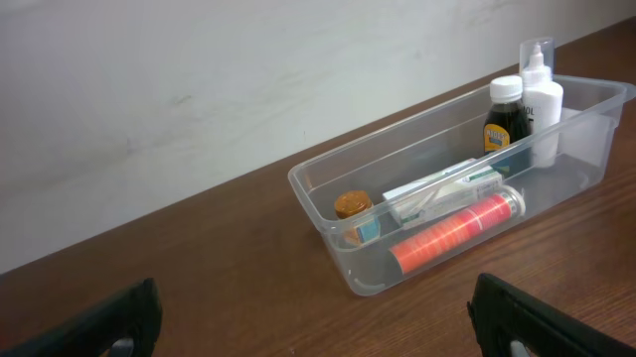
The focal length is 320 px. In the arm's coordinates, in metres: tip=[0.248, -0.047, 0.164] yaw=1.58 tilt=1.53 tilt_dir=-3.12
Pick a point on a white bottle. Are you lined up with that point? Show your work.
White bottle: pixel (542, 98)
Going straight down, the gripper lands: below the picture
Error right in the picture ≈ 0.227 m
Error up in the picture ≈ 0.276 m
Picture right, in the arm's axes = (cos(yaw), sin(yaw)) = (cos(1.58), sin(1.58)) = (-0.009, 1.000)
Picture up, in the arm's axes = (-sin(yaw), cos(yaw)) = (-1.000, -0.009)
Move = error right × picture right + error up × picture up = 0.227 × (-0.009, 1.000) + 0.276 × (-1.000, -0.009) = (-0.278, 0.225) m
New position = tip + move = (0.248, -0.047) + (-0.278, 0.225) = (-0.030, 0.178) m
Distance to move = √((-0.278)² + 0.225²) = 0.358 m
Lined up (within 0.02 m)? 0.358 ≥ 0.02, so no
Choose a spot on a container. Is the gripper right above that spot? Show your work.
Container: pixel (409, 150)
Going straight down, the gripper lands: below the picture
Error right in the picture ≈ 0.084 m
Error up in the picture ≈ 0.292 m
Picture right, in the arm's axes = (cos(yaw), sin(yaw)) = (cos(1.58), sin(1.58)) = (-0.009, 1.000)
Picture up, in the arm's axes = (-sin(yaw), cos(yaw)) = (-1.000, -0.009)
Move = error right × picture right + error up × picture up = 0.084 × (-0.009, 1.000) + 0.292 × (-1.000, -0.009) = (-0.293, 0.081) m
New position = tip + move = (0.248, -0.047) + (-0.293, 0.081) = (-0.045, 0.034) m
Distance to move = √((-0.293)² + 0.081²) = 0.304 m
Lined up (within 0.02 m)? 0.304 ≥ 0.02, so no
